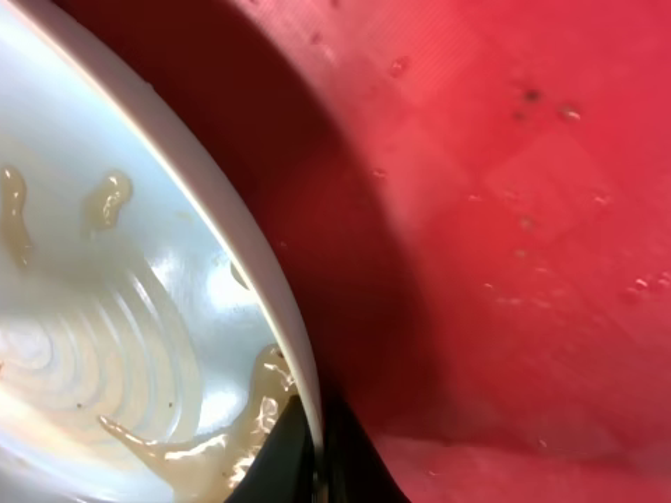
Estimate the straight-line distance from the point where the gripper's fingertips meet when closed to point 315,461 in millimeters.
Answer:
18

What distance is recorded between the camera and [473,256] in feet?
0.229

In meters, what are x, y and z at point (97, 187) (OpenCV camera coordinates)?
(-0.043, -0.012, 0.080)

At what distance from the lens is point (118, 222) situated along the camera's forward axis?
0.272ft

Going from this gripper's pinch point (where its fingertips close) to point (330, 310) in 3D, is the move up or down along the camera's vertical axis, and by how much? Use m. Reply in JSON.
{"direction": "up", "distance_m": 0.023}

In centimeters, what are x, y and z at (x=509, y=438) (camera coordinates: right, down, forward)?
(3.2, 3.4, 8.5)

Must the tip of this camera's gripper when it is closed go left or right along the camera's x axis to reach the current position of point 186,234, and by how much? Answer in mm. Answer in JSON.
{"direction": "left", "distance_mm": 23}

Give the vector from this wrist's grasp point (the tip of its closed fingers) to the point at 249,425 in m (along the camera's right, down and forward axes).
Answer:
(-0.015, 0.004, 0.004)

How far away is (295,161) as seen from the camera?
2.85 inches

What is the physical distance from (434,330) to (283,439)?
0.031 meters

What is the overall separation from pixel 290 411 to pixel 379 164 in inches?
1.85

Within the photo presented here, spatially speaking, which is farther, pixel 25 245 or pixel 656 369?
pixel 25 245

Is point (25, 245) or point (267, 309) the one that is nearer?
point (267, 309)

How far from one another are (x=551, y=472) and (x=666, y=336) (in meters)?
0.036

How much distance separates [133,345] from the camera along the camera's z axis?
9.9 cm

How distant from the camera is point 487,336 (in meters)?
0.076

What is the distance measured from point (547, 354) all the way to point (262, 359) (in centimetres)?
5.1

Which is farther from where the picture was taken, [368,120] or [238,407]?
[238,407]

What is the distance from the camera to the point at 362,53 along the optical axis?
6.1 centimetres

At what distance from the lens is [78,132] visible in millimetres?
75

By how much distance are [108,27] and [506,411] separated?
94 millimetres

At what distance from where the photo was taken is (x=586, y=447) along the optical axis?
0.080 m

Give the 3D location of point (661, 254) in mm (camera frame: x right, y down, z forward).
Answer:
(42, 0, 60)

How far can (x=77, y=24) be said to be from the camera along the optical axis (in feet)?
0.228
